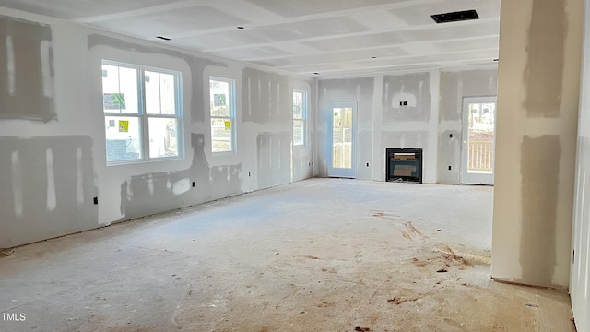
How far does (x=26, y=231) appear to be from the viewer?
15.1 ft

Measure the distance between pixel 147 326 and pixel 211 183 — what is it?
15.5ft

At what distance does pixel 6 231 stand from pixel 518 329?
496 cm

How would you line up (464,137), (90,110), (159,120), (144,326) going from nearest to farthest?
(144,326)
(90,110)
(159,120)
(464,137)

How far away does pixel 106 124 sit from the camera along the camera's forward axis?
18.0ft

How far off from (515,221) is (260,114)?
6043 mm

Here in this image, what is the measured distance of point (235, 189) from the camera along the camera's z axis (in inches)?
312

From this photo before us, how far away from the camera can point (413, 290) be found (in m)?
3.19

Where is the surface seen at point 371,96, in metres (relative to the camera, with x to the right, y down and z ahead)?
(1.93, -1.74, 10.06)

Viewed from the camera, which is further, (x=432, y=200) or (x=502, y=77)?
(x=432, y=200)

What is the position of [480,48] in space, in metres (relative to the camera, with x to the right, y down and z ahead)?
(3.17, -2.00, 6.86)

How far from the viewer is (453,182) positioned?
9367 millimetres

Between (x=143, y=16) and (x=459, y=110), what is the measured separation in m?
7.17

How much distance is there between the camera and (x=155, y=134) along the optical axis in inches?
245

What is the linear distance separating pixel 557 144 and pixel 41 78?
5.29 metres

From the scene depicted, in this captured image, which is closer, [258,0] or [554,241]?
[554,241]

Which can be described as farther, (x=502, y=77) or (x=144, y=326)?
(x=502, y=77)

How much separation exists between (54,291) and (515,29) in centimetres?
424

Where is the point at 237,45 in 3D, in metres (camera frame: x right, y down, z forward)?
(-0.91, -1.89, 6.32)

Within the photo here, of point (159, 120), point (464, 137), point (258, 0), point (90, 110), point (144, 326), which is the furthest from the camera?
point (464, 137)

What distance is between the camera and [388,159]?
1004 cm

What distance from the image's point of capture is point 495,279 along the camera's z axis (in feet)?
11.1

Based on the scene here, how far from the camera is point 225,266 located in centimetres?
379
